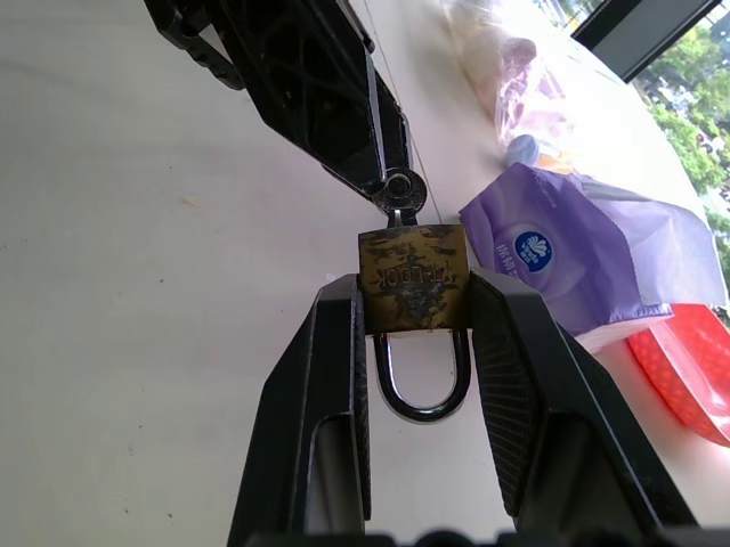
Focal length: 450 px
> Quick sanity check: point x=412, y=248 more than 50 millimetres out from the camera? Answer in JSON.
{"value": true}
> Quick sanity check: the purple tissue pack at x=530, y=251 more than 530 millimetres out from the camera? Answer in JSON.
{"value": false}
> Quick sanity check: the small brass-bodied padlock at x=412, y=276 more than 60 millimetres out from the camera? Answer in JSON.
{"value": true}
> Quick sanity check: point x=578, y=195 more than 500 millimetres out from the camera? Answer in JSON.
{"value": false}
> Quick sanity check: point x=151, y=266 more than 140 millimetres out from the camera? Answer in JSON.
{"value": true}
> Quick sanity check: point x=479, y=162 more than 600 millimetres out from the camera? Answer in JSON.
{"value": false}
